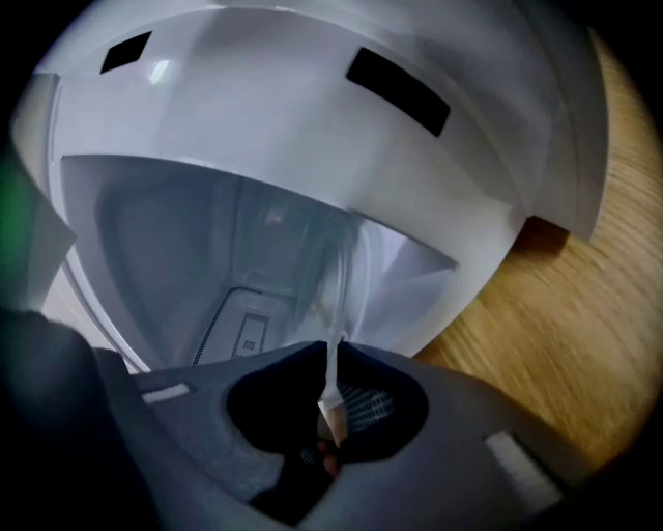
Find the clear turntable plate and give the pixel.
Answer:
[338, 277]

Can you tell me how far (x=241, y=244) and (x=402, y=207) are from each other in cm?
30.7

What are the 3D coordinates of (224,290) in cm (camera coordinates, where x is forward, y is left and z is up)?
(28.6, 22.5, -5.7)

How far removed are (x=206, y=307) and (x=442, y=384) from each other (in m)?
0.324

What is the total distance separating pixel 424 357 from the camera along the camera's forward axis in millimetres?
90

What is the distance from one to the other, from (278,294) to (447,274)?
0.350 meters

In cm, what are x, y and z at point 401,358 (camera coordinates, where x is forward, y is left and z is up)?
(7.3, -3.7, -5.1)

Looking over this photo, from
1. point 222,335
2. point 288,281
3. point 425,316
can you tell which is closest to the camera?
point 425,316

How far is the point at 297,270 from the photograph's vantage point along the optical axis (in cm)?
32.2

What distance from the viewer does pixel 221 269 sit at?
267 mm

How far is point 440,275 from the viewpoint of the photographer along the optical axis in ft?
0.185

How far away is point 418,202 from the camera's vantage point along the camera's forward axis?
3.3 centimetres

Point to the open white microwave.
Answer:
(310,115)

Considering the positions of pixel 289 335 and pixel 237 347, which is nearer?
pixel 237 347

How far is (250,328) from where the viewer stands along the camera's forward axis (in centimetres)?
27.6

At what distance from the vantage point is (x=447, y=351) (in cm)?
7.7

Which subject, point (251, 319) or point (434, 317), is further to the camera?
point (251, 319)

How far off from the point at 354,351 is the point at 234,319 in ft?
0.923

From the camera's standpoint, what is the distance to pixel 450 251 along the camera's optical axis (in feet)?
0.137
